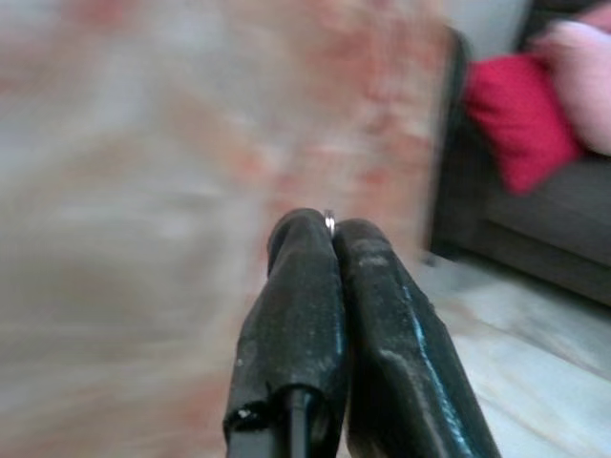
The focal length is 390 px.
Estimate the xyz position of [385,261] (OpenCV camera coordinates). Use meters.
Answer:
(0.014, 0.007, 0.070)

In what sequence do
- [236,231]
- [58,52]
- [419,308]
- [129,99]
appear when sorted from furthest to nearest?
1. [236,231]
2. [129,99]
3. [58,52]
4. [419,308]

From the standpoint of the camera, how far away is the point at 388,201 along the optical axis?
43.3 centimetres

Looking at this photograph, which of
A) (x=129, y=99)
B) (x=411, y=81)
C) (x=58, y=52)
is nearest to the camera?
(x=58, y=52)

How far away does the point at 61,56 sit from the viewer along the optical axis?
0.15 metres

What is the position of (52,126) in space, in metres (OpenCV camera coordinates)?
(-0.099, -0.038, 0.151)

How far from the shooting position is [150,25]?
0.553 ft

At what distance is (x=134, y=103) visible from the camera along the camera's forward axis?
6.82 inches

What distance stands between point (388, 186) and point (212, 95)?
0.26 m

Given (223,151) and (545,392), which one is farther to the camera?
(545,392)

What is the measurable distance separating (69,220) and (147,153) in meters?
0.05

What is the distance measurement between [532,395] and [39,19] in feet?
3.63

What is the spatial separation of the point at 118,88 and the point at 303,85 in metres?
0.13

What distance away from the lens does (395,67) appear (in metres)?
0.35

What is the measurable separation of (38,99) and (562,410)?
111.6 cm

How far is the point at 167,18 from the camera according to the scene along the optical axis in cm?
17.3

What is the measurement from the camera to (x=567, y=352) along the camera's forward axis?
100.3 cm

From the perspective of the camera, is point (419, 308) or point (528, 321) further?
point (528, 321)

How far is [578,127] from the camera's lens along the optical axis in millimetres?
927

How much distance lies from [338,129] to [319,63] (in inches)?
2.30

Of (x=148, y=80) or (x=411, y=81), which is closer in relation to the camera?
(x=148, y=80)

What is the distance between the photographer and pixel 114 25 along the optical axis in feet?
0.52

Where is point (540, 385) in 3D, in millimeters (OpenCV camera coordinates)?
(567, 394, 928)
